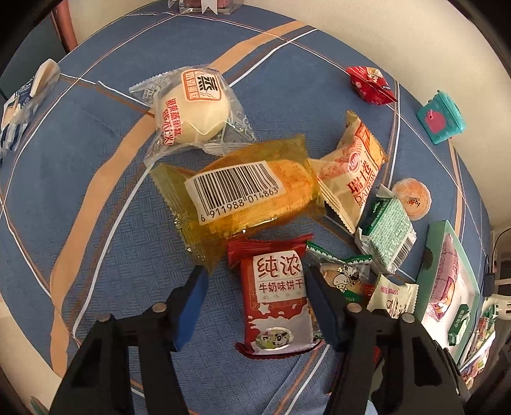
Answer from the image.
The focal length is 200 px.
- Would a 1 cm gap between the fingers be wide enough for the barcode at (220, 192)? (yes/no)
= No.
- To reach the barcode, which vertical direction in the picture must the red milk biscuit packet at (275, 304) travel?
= up
